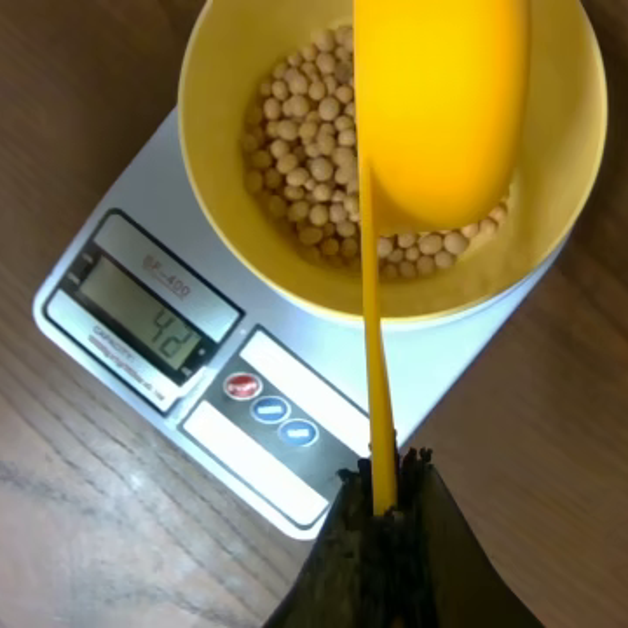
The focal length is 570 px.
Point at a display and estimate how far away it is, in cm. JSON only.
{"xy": [145, 316], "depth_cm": 22.4}
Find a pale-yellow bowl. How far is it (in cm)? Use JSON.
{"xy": [250, 32], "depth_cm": 17.2}
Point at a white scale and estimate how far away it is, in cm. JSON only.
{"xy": [238, 368], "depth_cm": 22.2}
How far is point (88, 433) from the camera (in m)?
0.244
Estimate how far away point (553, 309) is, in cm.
23.9
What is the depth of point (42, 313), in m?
0.227
